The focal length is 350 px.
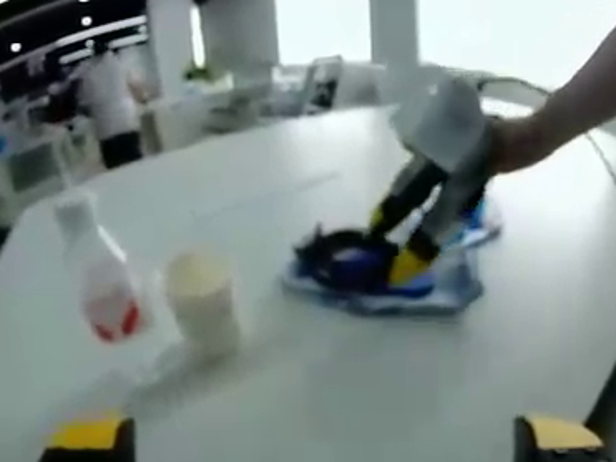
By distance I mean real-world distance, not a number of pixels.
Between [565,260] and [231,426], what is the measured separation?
0.454 m

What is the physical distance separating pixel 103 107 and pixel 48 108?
47.0cm

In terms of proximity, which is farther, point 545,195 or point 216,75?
point 216,75

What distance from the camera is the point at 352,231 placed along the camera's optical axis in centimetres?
43.0

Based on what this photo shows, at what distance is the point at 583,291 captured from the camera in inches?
12.92

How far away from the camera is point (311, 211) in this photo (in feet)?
1.839

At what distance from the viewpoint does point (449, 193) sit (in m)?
0.308

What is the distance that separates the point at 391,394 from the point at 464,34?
2.859 meters

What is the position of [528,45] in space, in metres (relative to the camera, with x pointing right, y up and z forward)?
(1.503, 1.359, 1.865)

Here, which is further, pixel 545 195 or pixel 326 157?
pixel 326 157

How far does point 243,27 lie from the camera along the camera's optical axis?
464.1cm

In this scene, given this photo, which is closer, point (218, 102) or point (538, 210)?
point (538, 210)

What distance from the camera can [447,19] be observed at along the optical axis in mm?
2312

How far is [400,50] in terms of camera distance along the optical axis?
2.774 m

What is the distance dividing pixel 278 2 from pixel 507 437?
4.885 meters

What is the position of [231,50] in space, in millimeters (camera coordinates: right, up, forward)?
(-1225, 2926, 5070)

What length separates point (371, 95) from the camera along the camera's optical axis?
2.362 meters

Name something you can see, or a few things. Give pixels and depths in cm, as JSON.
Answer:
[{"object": "red label", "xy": [122, 326], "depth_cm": 23.9}, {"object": "white round table", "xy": [322, 383], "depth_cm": 27.1}, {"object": "paper cup", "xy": [201, 301], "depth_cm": 26.2}, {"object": "coil", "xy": [347, 253], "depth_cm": 40.3}, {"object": "blue packet", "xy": [480, 225], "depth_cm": 46.9}]
